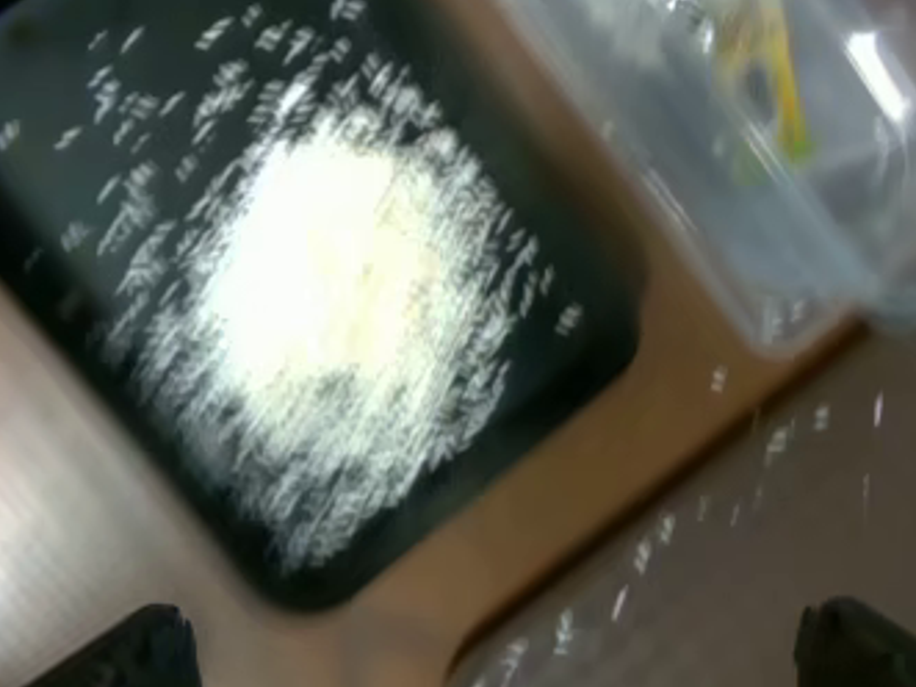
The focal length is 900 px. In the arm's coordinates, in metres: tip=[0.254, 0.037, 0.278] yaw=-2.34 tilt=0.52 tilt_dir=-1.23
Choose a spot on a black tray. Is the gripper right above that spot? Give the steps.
Black tray: pixel (172, 26)
Where the gripper would land: (317, 418)
Offset right in the image ≈ -0.060 m
Offset up in the image ≈ 0.158 m
Image right, in the arm's axes = (cos(yaw), sin(yaw)) = (cos(-2.34), sin(-2.34)) = (-0.696, -0.718)
Image up, in the arm's axes = (-sin(yaw), cos(yaw)) = (0.718, -0.696)
Move = offset right * image right + offset up * image up = -0.060 * (-0.696, -0.718) + 0.158 * (0.718, -0.696) = (0.155, -0.067) m
Target = tip + move = (0.254, 0.037) + (0.155, -0.067) = (0.409, -0.030) m
Distance to move = sqrt(0.155^2 + (-0.067)^2) = 0.169 m
Lined up (within 0.02 m)? 0.169 >= 0.02, so no
